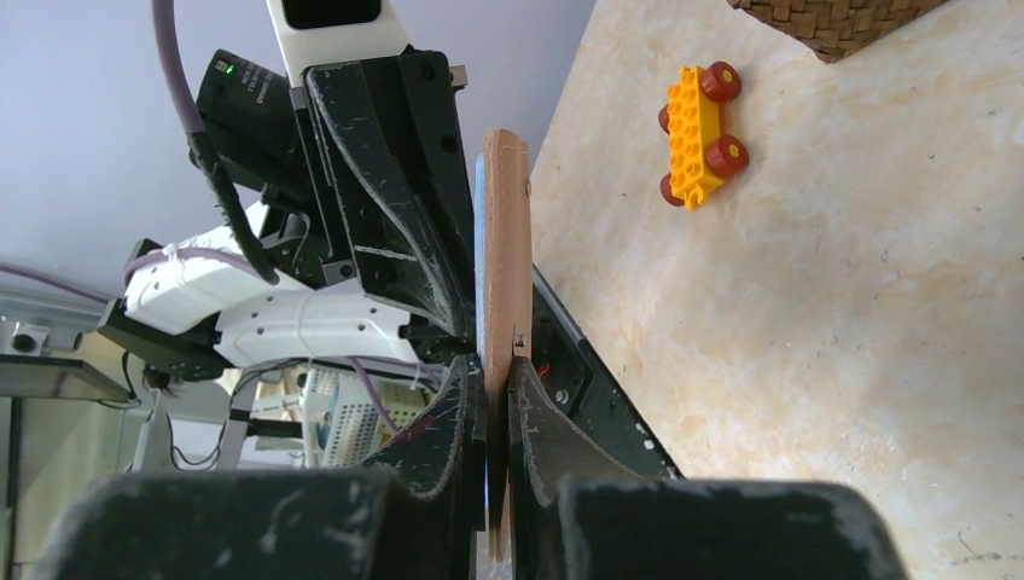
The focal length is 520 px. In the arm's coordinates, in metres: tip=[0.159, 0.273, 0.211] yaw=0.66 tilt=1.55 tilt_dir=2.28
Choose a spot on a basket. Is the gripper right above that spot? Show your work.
Basket: at (833, 29)
Where the gripper would land: (927, 465)
Gap right in the picture ≈ 0.073 m (measured parallel to the ground, though from here the point appears left of the landing spot)
Gap up in the picture ≈ 0.207 m
Picture right, in the arm's axes = (cos(yaw), sin(yaw)) = (cos(0.66), sin(0.66)) = (0.790, 0.613)
Picture up, in the arm's axes = (-sin(yaw), cos(yaw)) = (-0.613, 0.790)
Move = gap right × picture right + gap up × picture up = 0.073 × (0.790, 0.613) + 0.207 × (-0.613, 0.790) = (-0.069, 0.208) m
New position = tip + move = (0.159, 0.273) + (-0.069, 0.208) = (0.090, 0.481) m
Length of the move = √((-0.069)² + 0.208²) = 0.219 m
Lined up (within 0.02 m)? 0.219 ≥ 0.02, so no
